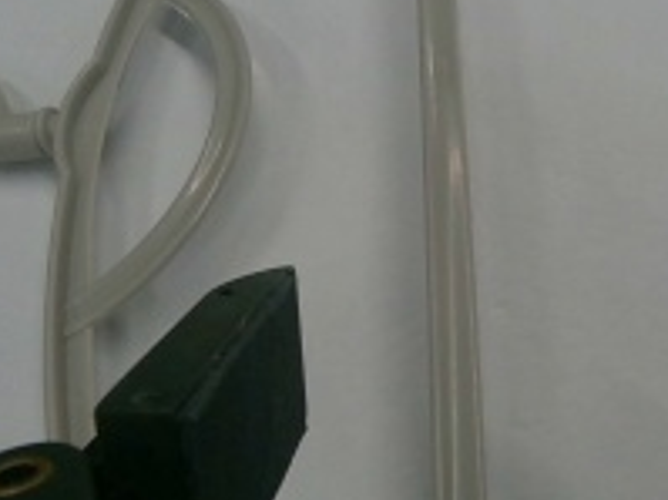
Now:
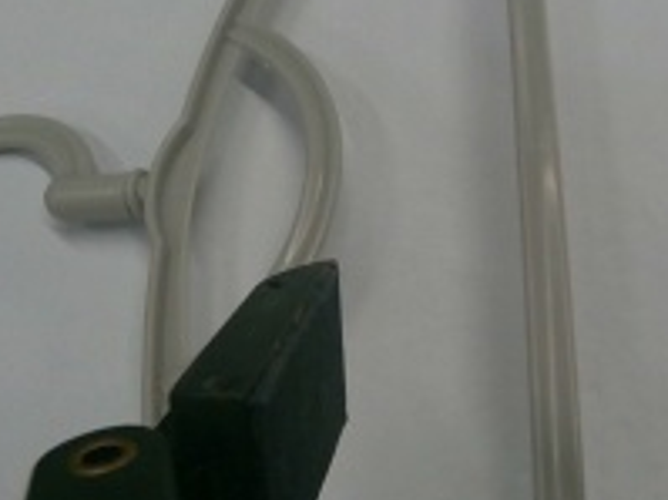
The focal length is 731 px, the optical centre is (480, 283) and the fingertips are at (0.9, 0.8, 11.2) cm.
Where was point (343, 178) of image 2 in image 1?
[257, 118]
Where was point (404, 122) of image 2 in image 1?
[319, 65]
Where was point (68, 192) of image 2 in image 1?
out of view
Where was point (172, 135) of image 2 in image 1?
[84, 75]
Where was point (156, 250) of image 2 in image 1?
[64, 181]
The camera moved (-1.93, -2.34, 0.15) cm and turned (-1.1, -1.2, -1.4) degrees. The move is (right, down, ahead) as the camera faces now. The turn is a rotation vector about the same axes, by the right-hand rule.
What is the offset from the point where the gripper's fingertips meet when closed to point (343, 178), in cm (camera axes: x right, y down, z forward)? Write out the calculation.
In image 1: (257, 118)
Lens distortion: small
Corrected for the turn = (257, 118) rotated by (1.1, 1.2, 1.4) degrees = (277, 99)
Shift in y = 99 - 178 = -79 px
Pixels from centre = 99 - 283 = -184 px
Depth = (focal length * move down - pixels from centre * move ahead) / shift = (731 * (-2.34) - (-184) * 0.15) / (-79) = (-1710.54 - (-27.6)) / (-79) = -1682.94 / (-79) = 21.3 cm
Right of the camera = (x - centre x) * depth / focal length = (343 - 480) * 21.3 / 731 = -4.0 cm
Down from the camera = (y - centre y) * depth / focal length = (178 - 283) * 21.3 / 731 = -3.1 cm
Offset = (right, down, depth) - fingertips = (-4.0, -3.1, 21.3) - (0.9, 0.8, 11.2) = (-4.9, -3.9, 10.1) cm
Is that point where the fingertips would close? no
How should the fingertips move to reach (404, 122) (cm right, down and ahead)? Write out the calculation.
In image 1: (319, 65)
Lens distortion: small
Corrected for the turn = (319, 65) rotated by (1.1, 1.2, 1.4) degrees = (340, 47)
Shift in y = 47 - 122 = -75 px
Pixels from centre = 47 - 283 = -236 px
Depth = (focal length * move down - pixels from centre * move ahead) / shift = (731 * (-2.34) - (-236) * 0.15) / (-75) = (-1710.54 - (-35.4)) / (-75) = -1675.14 / (-75) = 22.3 cm
Right of the camera = (x - centre x) * depth / focal length = (404 - 480) * 22.3 / 731 = -2.3 cm
Down from the camera = (y - centre y) * depth / focal length = (122 - 283) * 22.3 / 731 = -4.9 cm
Offset = (right, down, depth) - fingertips = (-2.3, -4.9, 22.3) - (0.9, 0.8, 11.2) = (-3.2, -5.7, 11.1) cm
Is that point where the fingertips would close? no
